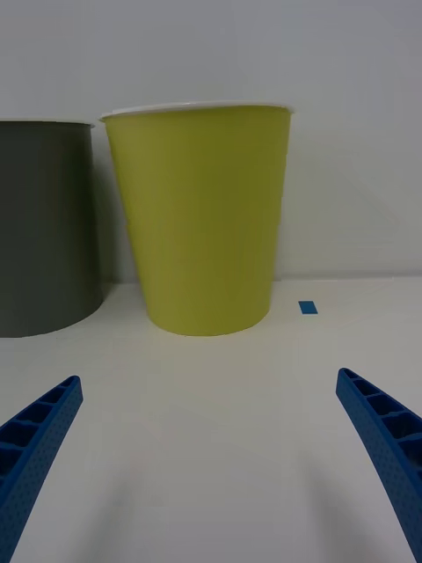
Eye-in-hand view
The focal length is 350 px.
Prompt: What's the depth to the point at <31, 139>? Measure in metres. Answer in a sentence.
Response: From where the picture was taken, the point at <31, 139> is about 0.330 metres away.

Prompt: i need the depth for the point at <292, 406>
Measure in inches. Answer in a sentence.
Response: Seen from the camera, the point at <292, 406> lies at a depth of 10.8 inches.

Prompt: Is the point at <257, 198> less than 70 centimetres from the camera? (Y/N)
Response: Y

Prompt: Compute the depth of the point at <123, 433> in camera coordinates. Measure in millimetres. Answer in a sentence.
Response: In camera coordinates, the point at <123, 433> has a depth of 255 millimetres.

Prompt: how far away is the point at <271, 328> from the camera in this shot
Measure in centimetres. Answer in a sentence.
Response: The distance between the lens and the point at <271, 328> is 39.6 centimetres.

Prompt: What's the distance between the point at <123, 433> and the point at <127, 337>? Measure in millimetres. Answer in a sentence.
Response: A straight line from the point at <123, 433> to the point at <127, 337> would be 147 millimetres long.

